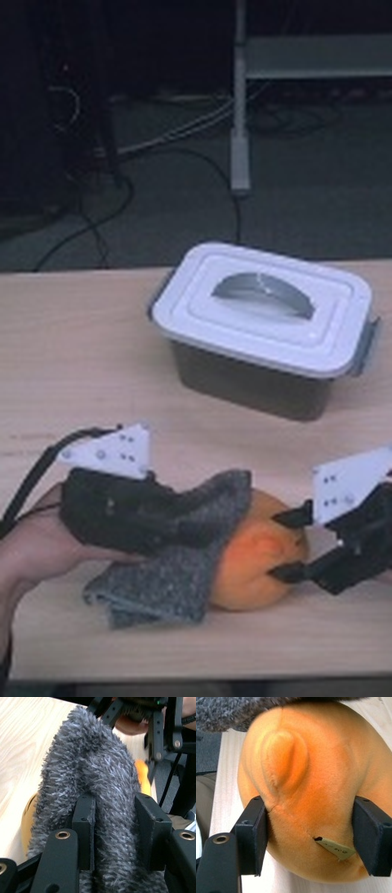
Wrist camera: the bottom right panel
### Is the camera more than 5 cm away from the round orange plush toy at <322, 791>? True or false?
True.

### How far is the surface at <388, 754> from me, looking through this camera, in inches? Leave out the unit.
4.3

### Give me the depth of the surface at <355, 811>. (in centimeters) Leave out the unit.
9.0

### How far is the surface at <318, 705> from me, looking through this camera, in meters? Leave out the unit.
0.091

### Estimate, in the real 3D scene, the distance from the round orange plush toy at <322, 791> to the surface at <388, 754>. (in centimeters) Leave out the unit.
5.7

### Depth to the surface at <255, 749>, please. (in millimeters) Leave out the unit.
101

